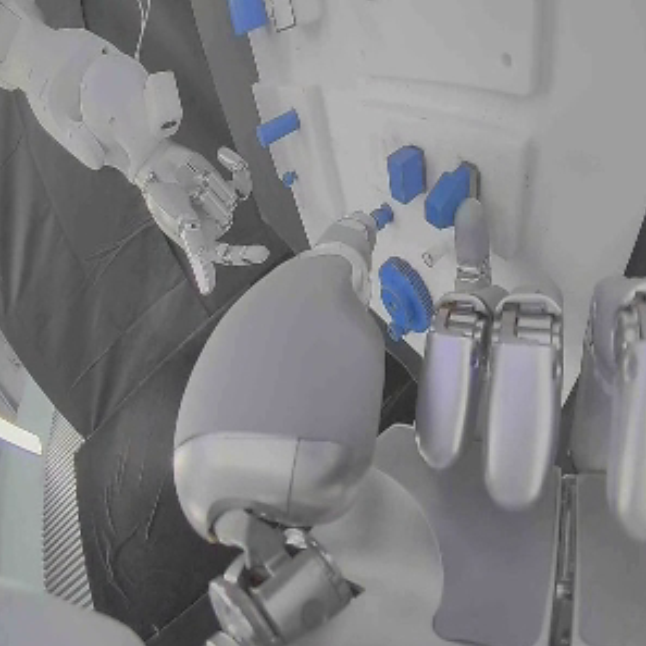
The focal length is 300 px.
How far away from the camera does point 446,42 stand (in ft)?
0.30

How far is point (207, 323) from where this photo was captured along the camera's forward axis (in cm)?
137.0

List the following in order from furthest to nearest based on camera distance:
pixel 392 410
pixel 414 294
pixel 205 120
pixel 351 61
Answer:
pixel 205 120 > pixel 392 410 > pixel 414 294 > pixel 351 61

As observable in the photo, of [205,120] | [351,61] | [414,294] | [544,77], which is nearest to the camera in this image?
[544,77]

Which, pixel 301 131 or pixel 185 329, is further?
pixel 185 329

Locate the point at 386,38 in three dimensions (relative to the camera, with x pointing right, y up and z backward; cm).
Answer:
(2.6, 11.6, -11.8)

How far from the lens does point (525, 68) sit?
0.07 m

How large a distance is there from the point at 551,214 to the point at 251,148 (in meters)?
0.55

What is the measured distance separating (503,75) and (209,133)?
127.2 centimetres

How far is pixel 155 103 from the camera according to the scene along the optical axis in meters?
0.24

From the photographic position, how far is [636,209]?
6.1 centimetres

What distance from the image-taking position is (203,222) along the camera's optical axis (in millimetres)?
319

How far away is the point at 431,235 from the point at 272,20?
228mm

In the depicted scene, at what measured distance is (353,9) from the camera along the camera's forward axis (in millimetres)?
126

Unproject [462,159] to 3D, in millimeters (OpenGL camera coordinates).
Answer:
(64, 62, -118)

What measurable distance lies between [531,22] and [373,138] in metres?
0.12

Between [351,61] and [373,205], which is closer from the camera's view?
[351,61]

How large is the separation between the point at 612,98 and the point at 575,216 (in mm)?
44

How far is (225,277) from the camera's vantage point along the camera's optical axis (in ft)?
4.40

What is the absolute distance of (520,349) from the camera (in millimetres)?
62

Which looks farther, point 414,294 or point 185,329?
point 185,329

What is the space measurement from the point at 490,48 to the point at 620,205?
0.07 meters

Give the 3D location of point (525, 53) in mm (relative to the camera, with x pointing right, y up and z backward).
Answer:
(67, 75, -66)
